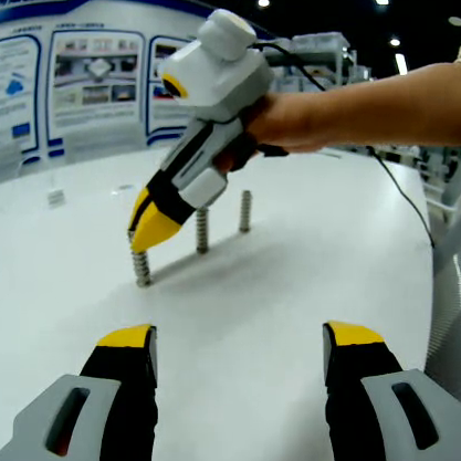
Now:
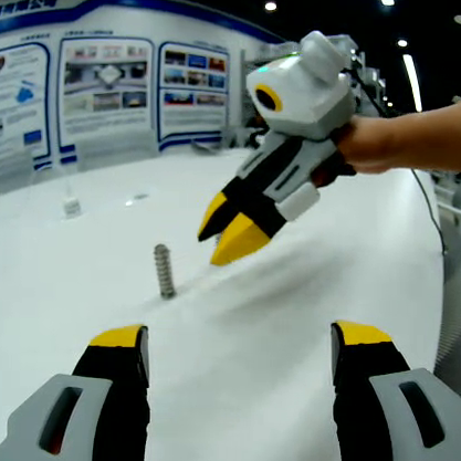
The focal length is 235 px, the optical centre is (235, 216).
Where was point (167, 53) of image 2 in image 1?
[158, 47]
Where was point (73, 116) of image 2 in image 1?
[62, 109]
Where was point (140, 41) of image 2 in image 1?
[132, 34]
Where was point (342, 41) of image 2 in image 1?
[333, 38]
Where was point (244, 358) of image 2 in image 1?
[219, 348]
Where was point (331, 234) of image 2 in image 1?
[314, 226]
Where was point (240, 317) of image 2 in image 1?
[216, 306]
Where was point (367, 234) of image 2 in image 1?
[351, 227]
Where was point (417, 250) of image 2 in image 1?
[402, 243]
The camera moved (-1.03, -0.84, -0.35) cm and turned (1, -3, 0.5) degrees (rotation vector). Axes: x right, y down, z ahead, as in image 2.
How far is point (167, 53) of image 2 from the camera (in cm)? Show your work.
Same point in image 1: (158, 47)
Lens distortion: too large to triangulate
Depth by eye ≈ 188.6 cm
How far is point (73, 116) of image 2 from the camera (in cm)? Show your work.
Same point in image 1: (62, 109)
Lens distortion: too large to triangulate
Depth by eye ≈ 152.0 cm
